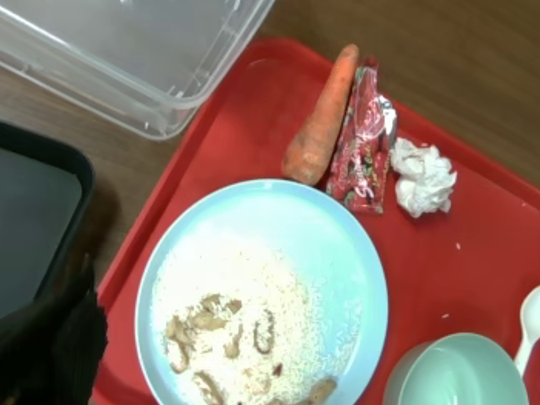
Prompt: Give me the in-plane correction for aiming the gripper at the green bowl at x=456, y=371. A rough figure will do.
Response: 0.09 m to the right and 0.29 m down

Prompt: Left/right offset of the white spoon with respect to the end effector? A rough figure will do.
Response: 0.18 m to the right

Prompt: Relative to where the hand is now, is the plate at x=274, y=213 left or right?
Response: left

Prompt: How much reach is still needed along the approach axis to get level with the plate? A rough figure will do.
Response: around 0.25 m

Prompt: Checking alignment with the carrot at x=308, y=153: does the arm go left or right?
Response: left

